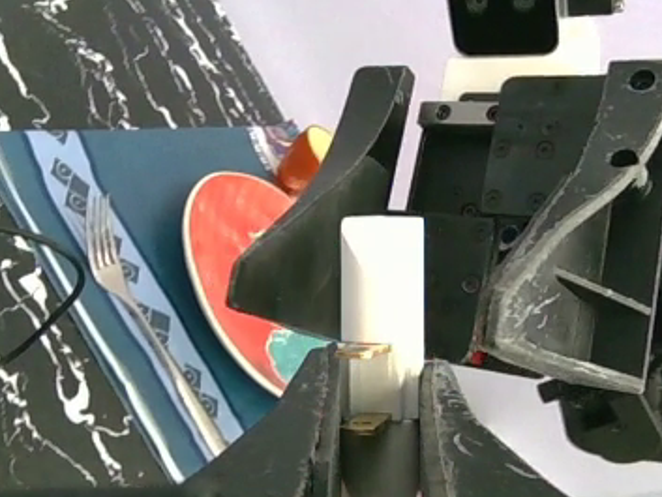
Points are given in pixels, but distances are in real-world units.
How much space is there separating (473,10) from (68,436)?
30.5 cm

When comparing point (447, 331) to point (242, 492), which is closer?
point (242, 492)

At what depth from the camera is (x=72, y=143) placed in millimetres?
522

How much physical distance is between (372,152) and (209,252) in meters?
0.340

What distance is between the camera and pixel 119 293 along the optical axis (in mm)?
488

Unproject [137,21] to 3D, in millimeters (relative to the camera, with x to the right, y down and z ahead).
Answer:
(-173, -204, 687)

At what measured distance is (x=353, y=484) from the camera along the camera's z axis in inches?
5.11

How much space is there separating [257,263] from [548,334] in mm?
74

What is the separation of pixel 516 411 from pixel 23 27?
619 mm

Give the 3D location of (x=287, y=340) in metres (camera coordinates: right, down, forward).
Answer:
(-0.034, 0.075, 0.595)

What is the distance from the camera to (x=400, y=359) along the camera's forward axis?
13.7cm

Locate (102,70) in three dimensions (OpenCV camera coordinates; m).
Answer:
(-0.180, -0.141, 0.605)

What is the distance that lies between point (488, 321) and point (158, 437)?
1.131 ft

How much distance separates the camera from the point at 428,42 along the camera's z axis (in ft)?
2.626

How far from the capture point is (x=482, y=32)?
27.4 centimetres

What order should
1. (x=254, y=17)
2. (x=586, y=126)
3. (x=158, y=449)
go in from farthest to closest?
1. (x=254, y=17)
2. (x=158, y=449)
3. (x=586, y=126)

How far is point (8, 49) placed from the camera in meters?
0.529

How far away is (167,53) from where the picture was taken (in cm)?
70.1

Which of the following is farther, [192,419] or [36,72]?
[36,72]

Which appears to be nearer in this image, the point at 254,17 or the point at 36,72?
the point at 36,72

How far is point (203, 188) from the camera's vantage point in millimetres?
581

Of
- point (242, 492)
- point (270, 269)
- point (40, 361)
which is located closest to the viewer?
point (242, 492)

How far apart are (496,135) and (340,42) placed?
0.624 meters
